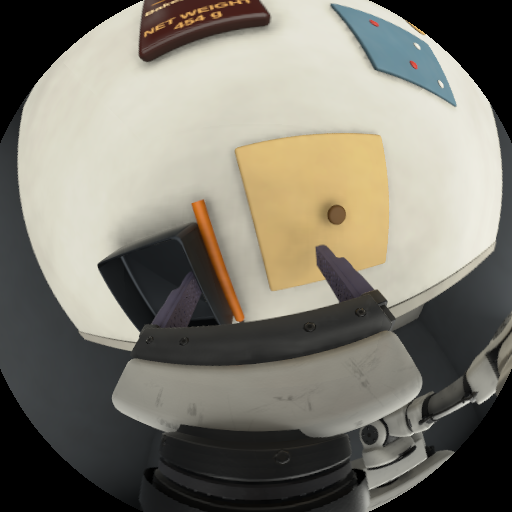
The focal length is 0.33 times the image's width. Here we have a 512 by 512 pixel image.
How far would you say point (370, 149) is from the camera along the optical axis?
0.124 metres

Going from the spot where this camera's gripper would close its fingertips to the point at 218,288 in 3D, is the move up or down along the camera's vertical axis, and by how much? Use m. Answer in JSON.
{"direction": "down", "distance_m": 0.026}

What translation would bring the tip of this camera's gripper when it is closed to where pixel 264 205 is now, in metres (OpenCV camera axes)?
(0.008, -0.059, 0.004)

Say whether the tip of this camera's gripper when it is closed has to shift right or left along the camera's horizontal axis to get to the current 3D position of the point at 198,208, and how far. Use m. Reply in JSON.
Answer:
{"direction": "left", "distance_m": 0.056}

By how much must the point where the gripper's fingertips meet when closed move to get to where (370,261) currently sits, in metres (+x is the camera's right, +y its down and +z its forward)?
(0.146, -0.004, 0.029)

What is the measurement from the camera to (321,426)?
2.3cm

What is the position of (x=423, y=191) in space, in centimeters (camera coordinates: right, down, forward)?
(23.8, -9.2, 14.2)

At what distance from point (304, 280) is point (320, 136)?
159mm

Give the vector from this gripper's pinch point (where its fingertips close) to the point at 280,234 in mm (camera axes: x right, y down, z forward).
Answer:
(25, -33, 17)

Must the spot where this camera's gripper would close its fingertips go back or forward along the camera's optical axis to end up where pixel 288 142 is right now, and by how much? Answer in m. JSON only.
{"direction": "back", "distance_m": 0.023}

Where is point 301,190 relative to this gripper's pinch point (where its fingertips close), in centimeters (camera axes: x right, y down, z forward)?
(4.3, -7.4, -0.3)

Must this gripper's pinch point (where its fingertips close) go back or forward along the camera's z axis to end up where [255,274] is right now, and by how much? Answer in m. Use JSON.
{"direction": "forward", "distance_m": 0.047}

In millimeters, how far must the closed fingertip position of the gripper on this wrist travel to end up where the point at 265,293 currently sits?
70

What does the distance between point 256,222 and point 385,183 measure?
15.6 centimetres

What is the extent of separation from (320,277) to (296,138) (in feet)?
0.507

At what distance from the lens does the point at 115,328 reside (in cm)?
27.5

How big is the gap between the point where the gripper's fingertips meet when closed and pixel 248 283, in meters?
0.058

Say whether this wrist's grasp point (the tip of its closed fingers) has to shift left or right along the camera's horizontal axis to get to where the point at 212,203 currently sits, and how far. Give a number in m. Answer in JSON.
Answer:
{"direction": "left", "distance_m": 0.045}

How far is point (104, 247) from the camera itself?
0.185 metres

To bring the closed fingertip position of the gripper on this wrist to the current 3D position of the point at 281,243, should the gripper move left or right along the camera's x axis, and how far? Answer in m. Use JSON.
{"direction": "right", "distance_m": 0.026}
